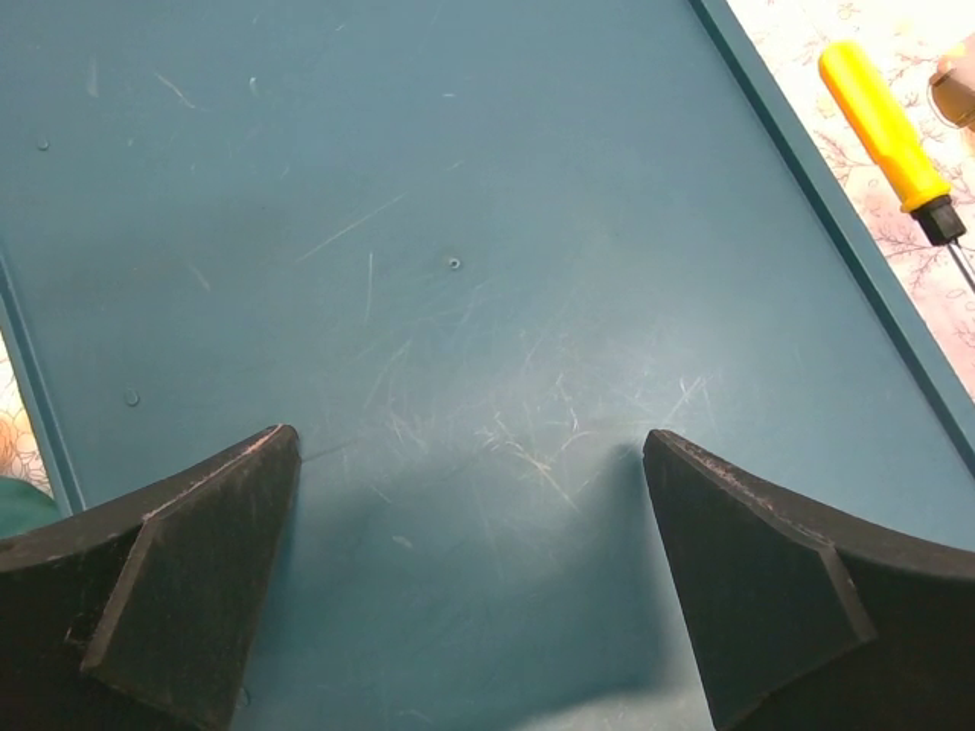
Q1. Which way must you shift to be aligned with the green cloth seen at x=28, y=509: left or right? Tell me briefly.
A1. Left, judging by the image.

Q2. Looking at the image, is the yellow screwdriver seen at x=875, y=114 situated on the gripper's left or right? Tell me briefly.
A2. Pretty sure it's right.

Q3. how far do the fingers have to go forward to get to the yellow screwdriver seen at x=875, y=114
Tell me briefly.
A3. 16 centimetres from the fingertips.

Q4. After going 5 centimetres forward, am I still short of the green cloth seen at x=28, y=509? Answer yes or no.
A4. No.

